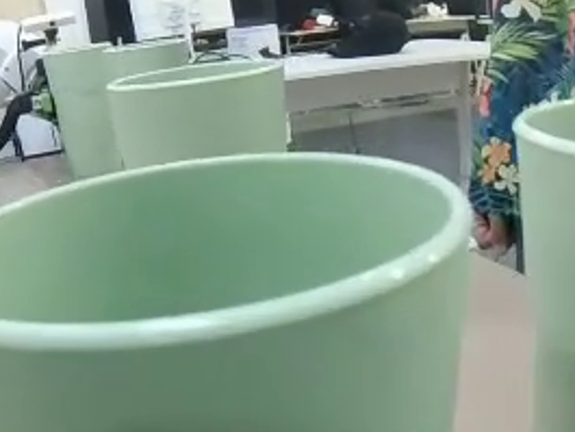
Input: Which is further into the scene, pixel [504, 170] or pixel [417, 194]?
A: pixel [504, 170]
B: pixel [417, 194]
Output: A
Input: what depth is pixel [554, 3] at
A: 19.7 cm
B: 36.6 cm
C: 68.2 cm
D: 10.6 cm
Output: C
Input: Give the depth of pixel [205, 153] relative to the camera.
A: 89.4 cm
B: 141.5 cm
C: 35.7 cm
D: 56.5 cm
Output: C
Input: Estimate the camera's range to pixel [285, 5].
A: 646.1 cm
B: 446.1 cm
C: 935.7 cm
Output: A
